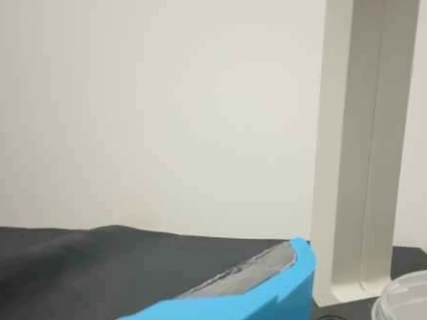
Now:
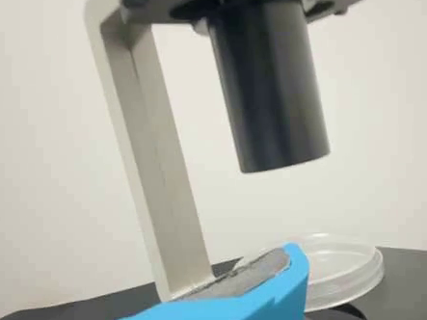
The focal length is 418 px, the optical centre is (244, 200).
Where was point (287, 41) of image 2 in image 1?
out of view
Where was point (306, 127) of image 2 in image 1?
out of view
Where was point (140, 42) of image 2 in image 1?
out of view
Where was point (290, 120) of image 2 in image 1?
out of view
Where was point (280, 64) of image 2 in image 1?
out of view
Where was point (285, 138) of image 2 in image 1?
out of view
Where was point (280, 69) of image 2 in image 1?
out of view
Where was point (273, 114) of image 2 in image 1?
out of view
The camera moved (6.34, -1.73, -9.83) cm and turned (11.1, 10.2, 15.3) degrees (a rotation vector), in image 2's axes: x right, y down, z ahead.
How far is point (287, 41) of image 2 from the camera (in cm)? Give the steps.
In image 1: out of view, so can't triangulate
Depth ≈ 18.8 cm
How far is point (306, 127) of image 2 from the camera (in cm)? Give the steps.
In image 1: out of view, so can't triangulate
Depth ≈ 19.4 cm
